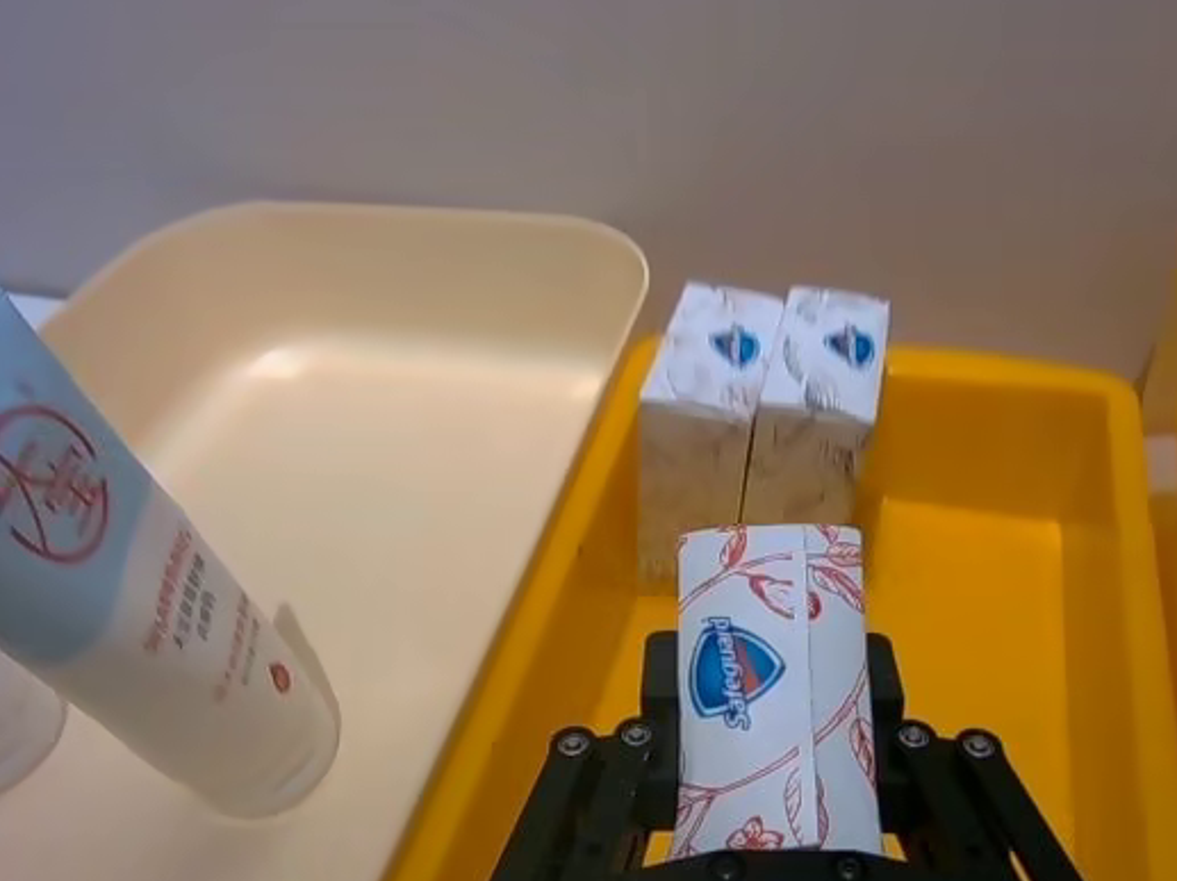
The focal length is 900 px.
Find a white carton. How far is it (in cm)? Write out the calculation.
Position in the image: (825, 379)
Edge pixels: (761, 401), (875, 420)
Size in the image = √((875 - 761)² + (420 - 401)²) = 116 px
Real size ≈ 3.4 cm
Distance from the camera = focal length · real size / size in the image = 900 · 3.4 / 116 = 26.4 cm
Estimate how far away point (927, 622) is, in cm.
32.9
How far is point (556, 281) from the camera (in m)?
0.40
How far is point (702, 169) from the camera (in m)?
0.36
